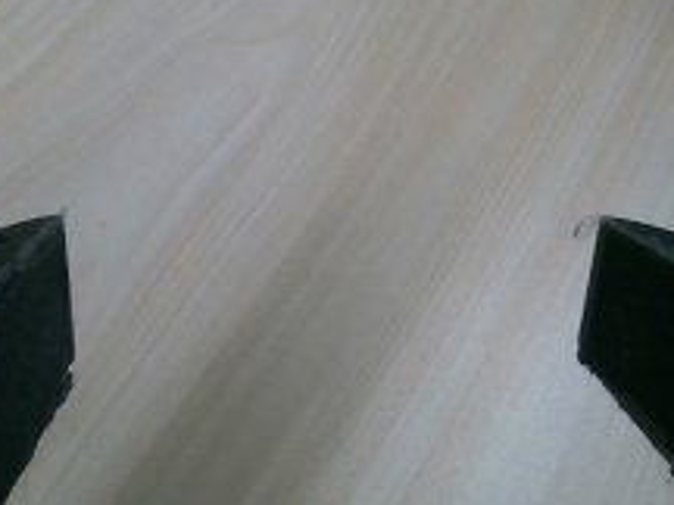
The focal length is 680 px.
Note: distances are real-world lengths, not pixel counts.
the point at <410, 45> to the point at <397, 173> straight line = 47mm.
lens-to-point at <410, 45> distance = 220mm.
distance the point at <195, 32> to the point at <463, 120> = 88mm.
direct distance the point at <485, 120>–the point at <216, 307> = 103mm.
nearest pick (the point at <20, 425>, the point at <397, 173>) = The point at <20, 425>.
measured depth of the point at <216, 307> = 178mm.
